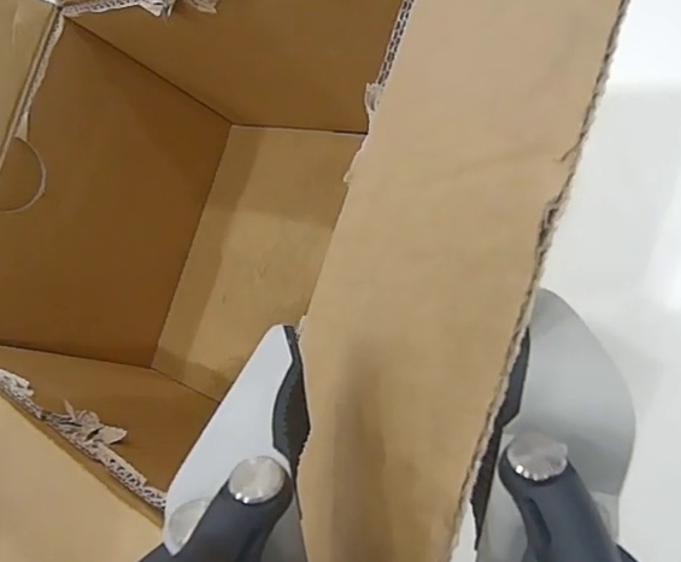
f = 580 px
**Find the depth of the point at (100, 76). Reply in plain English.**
It's 41 centimeters away.

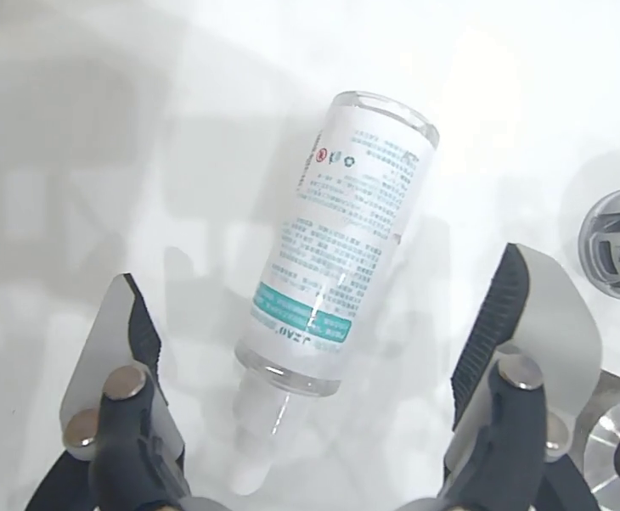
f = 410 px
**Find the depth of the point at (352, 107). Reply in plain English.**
It's 13 centimeters away.

